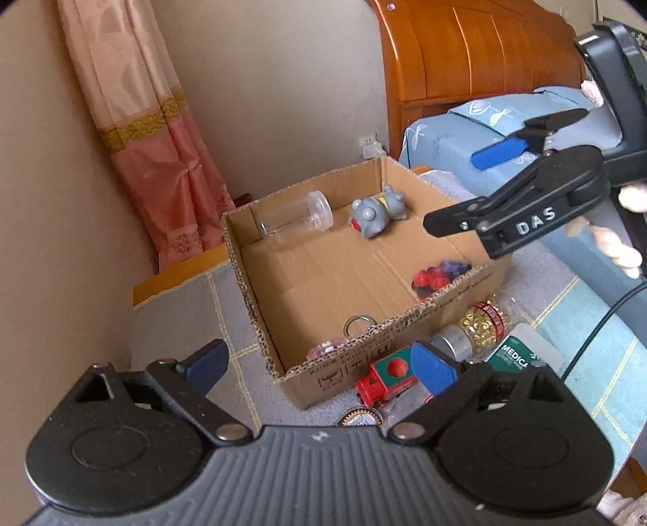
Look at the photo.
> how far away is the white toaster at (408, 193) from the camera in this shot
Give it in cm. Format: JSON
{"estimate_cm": null}
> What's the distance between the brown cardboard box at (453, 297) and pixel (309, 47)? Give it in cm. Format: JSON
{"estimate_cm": 97.0}
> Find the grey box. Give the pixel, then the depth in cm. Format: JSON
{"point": null, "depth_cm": null}
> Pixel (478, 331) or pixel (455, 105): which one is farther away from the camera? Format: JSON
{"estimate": "pixel (455, 105)"}
